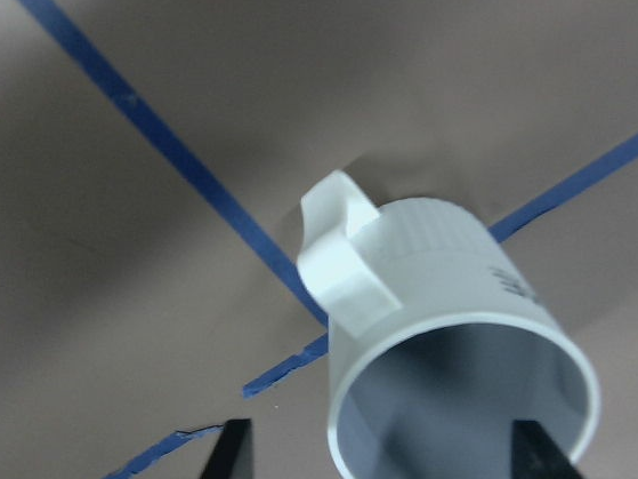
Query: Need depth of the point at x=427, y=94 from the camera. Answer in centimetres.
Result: approximately 23.3 centimetres
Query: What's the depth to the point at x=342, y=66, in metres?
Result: approximately 0.226 metres
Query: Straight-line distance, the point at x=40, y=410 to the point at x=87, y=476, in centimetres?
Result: approximately 5.2 centimetres
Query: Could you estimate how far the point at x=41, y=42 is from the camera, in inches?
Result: approximately 8.5 inches
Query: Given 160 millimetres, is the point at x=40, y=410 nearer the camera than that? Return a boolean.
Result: false
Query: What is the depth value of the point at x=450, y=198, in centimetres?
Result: approximately 25.3 centimetres
